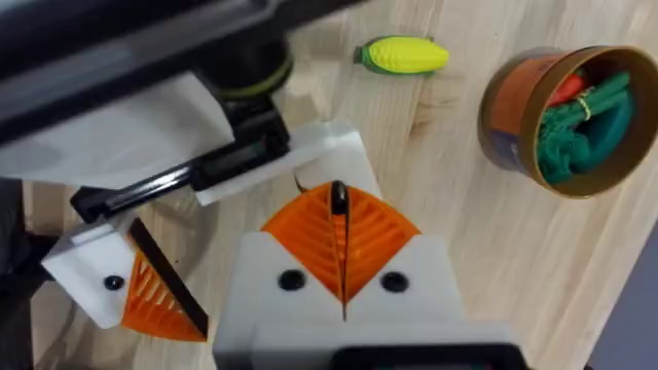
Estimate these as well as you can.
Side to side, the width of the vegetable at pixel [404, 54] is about 35 mm.
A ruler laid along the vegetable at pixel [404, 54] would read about 89 mm.
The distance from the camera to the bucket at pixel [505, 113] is 365 mm.
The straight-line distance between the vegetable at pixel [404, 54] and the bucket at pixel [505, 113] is 116 mm.
